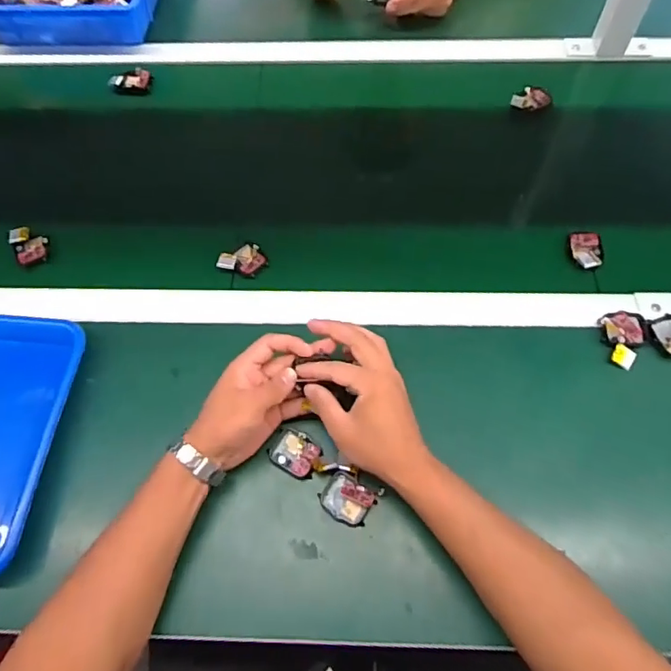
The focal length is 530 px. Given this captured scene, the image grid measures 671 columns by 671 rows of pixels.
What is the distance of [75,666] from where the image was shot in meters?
0.386

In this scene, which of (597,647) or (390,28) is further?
(390,28)

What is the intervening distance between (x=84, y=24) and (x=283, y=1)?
0.309 metres

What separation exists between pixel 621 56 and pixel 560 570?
70.6 cm

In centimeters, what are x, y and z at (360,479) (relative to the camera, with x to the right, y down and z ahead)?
(2.3, 13.2, 48.3)

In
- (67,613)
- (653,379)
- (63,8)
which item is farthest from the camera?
(63,8)

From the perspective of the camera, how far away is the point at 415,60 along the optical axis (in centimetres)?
79.5

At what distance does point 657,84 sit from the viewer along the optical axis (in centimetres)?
74.7

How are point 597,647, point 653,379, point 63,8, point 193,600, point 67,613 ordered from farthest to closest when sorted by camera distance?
1. point 63,8
2. point 653,379
3. point 193,600
4. point 67,613
5. point 597,647

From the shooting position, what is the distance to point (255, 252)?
604 millimetres

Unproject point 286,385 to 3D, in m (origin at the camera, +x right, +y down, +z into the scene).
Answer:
(-0.044, 0.045, 0.477)

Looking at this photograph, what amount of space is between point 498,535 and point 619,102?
2.289 ft

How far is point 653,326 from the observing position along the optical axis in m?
0.539

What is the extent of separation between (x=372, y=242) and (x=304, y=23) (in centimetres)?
44.8

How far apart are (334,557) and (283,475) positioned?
3.32 inches

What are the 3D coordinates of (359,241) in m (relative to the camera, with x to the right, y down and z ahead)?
(0.029, -0.113, 0.634)

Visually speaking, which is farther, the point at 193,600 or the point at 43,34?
the point at 43,34

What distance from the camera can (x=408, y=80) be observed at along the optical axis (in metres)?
0.820

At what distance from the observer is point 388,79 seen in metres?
0.815

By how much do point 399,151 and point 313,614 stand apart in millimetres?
689

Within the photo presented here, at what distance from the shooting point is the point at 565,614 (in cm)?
36.8

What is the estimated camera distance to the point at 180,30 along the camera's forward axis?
2.777 feet
